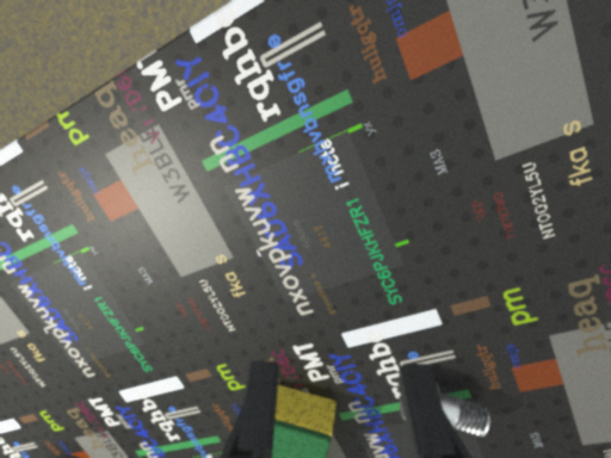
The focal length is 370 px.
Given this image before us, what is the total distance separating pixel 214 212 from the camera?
25.0 centimetres

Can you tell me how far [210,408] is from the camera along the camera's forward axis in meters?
0.325

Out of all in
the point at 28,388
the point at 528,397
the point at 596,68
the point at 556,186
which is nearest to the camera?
the point at 596,68

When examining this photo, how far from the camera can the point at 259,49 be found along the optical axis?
205mm

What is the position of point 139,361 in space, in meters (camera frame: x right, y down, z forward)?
(-0.146, 0.117, 0.320)

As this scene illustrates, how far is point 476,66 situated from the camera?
0.619 ft

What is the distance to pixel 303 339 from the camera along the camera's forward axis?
27.7 centimetres

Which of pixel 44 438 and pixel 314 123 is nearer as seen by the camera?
pixel 314 123

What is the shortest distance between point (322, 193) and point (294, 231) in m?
0.033

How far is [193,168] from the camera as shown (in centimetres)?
24.1

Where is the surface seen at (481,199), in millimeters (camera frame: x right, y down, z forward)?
(103, -17, 213)

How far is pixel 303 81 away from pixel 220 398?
0.267 m

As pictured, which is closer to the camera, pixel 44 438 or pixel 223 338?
pixel 223 338

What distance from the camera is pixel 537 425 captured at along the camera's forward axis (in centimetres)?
26.6

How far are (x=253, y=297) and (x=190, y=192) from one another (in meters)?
0.088

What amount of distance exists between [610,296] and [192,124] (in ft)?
0.906

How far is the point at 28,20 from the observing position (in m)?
1.001
